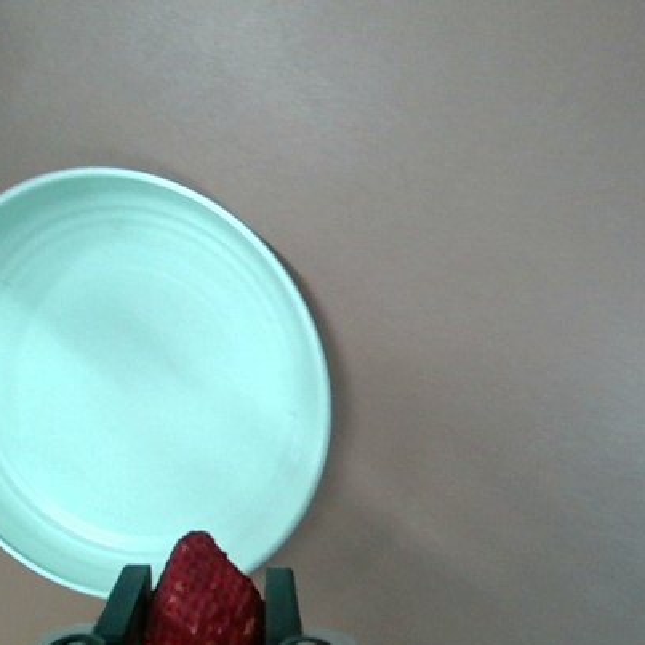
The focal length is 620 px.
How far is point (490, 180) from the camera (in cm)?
24.6
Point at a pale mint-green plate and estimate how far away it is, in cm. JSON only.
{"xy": [120, 375], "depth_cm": 29.8}
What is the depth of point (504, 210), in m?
0.247
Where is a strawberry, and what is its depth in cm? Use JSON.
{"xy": [205, 616], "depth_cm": 13.8}
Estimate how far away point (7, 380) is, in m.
0.311
